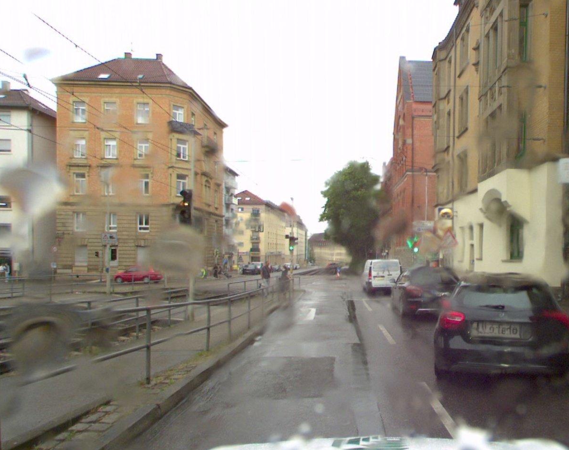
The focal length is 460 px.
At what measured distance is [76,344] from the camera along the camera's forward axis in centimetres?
1016

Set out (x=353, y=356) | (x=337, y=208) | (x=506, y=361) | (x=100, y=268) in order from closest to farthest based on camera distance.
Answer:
(x=506, y=361) < (x=353, y=356) < (x=100, y=268) < (x=337, y=208)

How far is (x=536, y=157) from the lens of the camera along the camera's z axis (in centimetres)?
1468

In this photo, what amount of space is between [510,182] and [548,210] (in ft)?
6.11

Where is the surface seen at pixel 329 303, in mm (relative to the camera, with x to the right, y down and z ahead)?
(1995, 3221, 18739)

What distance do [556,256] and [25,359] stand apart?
46.4ft

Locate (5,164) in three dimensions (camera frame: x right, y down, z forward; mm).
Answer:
(-26771, -5634, 51908)

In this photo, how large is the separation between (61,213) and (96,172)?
5.29 m

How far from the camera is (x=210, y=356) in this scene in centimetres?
729

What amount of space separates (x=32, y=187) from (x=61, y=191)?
3.71 m

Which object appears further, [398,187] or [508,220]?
[398,187]

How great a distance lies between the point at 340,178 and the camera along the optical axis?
7955 cm

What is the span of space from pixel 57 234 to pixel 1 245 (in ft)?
18.3

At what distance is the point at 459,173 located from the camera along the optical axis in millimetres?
25620

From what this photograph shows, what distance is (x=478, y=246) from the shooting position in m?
21.5

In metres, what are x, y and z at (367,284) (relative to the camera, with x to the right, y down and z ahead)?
(4.55, 3.13, 23.91)

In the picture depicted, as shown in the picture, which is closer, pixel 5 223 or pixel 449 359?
pixel 449 359

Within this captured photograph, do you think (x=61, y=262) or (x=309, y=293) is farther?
(x=61, y=262)

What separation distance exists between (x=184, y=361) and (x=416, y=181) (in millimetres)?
48166

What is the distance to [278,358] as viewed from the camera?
7.53 metres

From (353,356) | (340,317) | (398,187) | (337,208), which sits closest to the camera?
(353,356)

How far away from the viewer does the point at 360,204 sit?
75.8 metres

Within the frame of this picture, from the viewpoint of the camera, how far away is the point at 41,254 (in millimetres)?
53554
